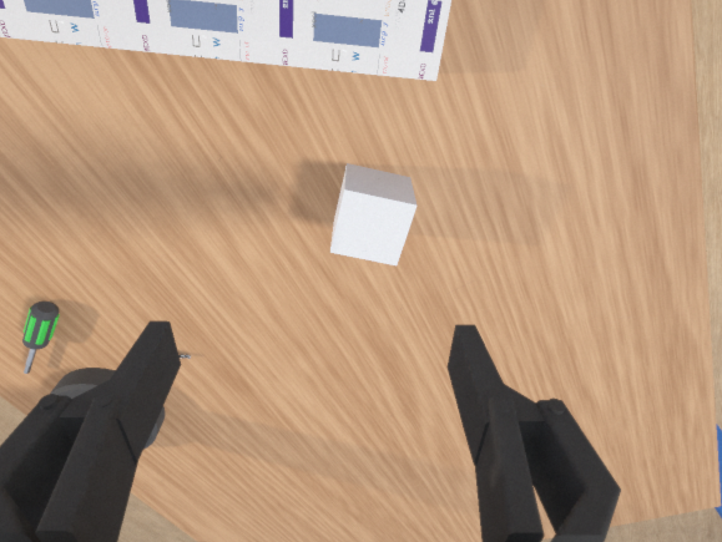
[INFO] measured depth of the screwdriver at 39,329: 11.8 inches.
[INFO] more distant: the cube at 373,214 or the surface at 580,298: The surface at 580,298.
[INFO] extra depth of the surface at 137,236 over the surface at 116,45: 3.1 inches.
